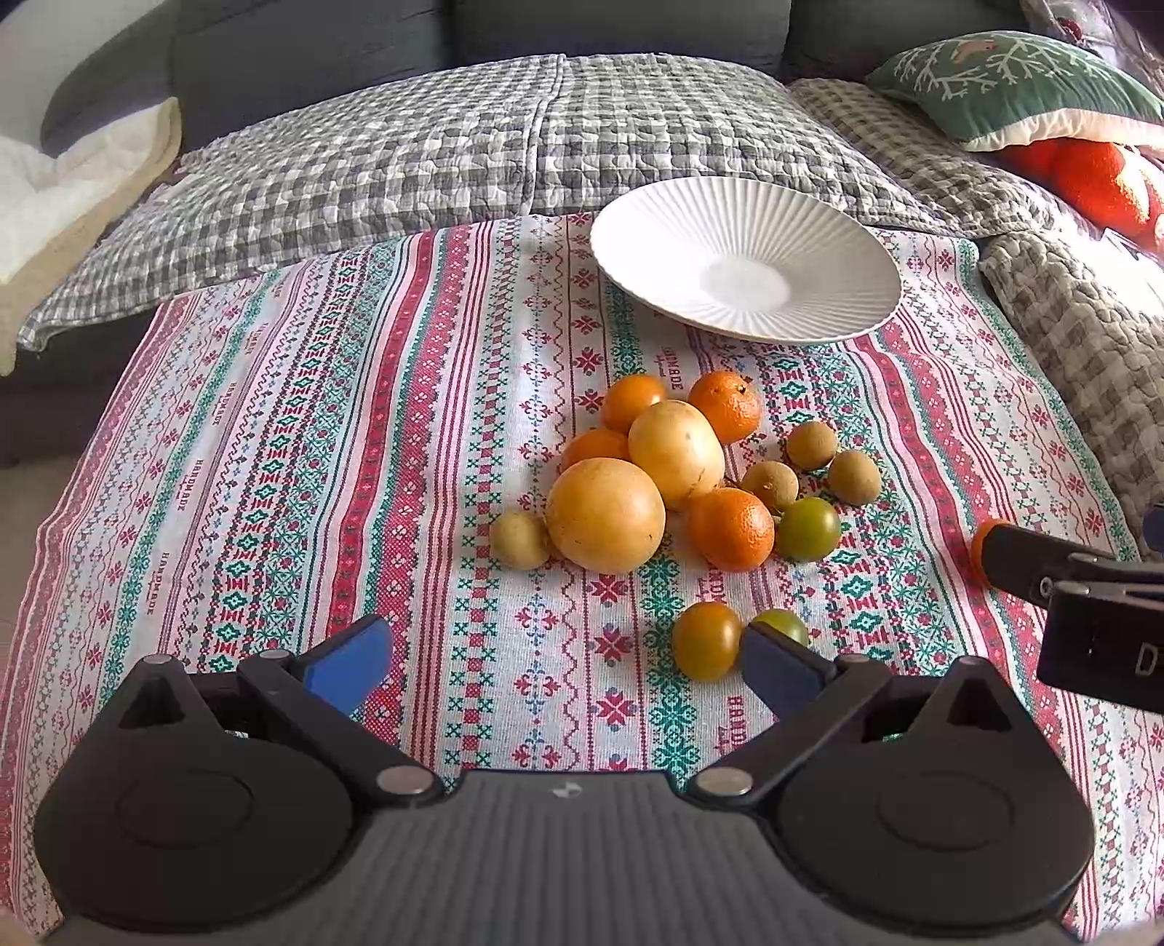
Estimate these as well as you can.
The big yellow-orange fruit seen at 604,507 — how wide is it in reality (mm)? approx. 49 millimetres
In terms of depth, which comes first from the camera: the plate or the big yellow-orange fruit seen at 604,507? the big yellow-orange fruit
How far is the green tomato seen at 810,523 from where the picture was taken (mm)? approx. 218 millimetres
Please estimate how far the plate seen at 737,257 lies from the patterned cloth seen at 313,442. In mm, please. approx. 315 millimetres
